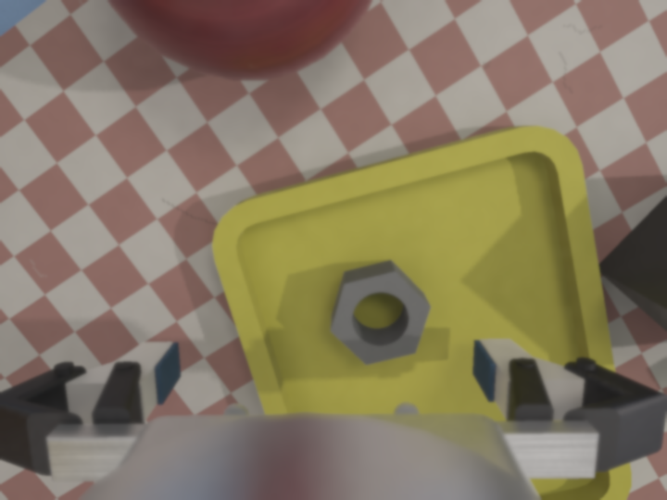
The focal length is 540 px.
(1) Move the end effector until it points at the nut at (384, 337) — how far in each direction, sideways and vertical? No need to be exact.
Solution: Right: 0.02 meters and up: 0.00 meters.
(2) Across and up/down, how far is point (440, 106) from where the TCP is pointing? No need to be exact.
Solution: Right: 0.03 meters and up: 0.07 meters.
(3) For the tray at (453, 247), give the up-or-down offset from the gripper's boresight in the wrist image. No need to be exact.
Solution: Up: 0.03 meters.
(4) How far does the camera sit from the tray at (453, 247)? No need to be exact.
Solution: 0.16 meters.
(5) Check which is nearer my gripper tips — point (205, 326) or point (57, 107).
Solution: Point (205, 326).
(6) How much do the fingers need to go left or right to get in line with the tray at (453, 247)? No need to be exact.
Solution: Right: 0.04 meters.
